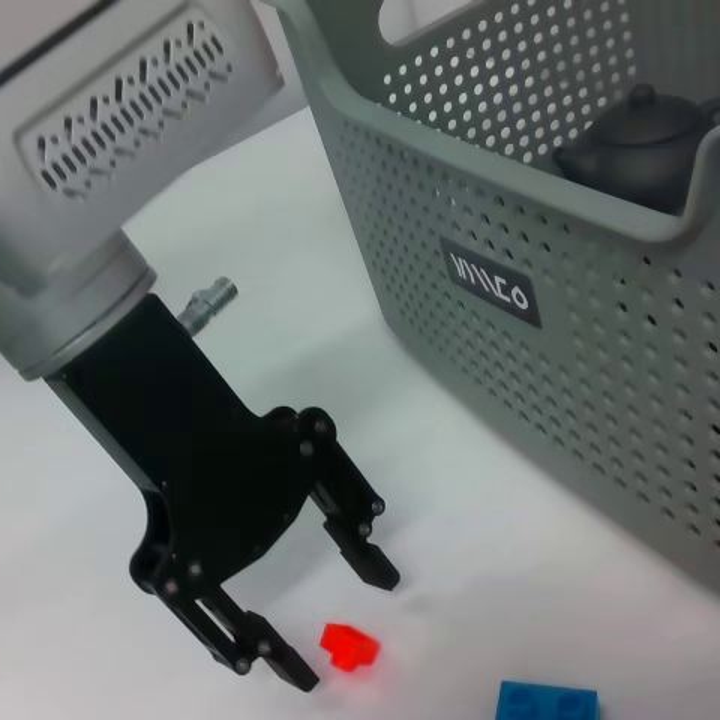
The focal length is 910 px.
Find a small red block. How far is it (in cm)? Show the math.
Location: (348, 647)
Opposite edges: (321, 636), (373, 662)
Size in the image = √((373 - 321)² + (662 - 636)²) = 58 px
True size ≈ 2.2 cm
Distance from the camera = focal length × true size / size in the image = 910 × 2.2 / 58 = 34.5 cm
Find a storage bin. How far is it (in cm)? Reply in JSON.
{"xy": [600, 362], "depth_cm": 28.9}
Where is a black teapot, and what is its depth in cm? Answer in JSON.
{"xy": [645, 143], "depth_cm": 46.8}
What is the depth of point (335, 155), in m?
0.419
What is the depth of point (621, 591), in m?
0.331
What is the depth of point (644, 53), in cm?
51.7
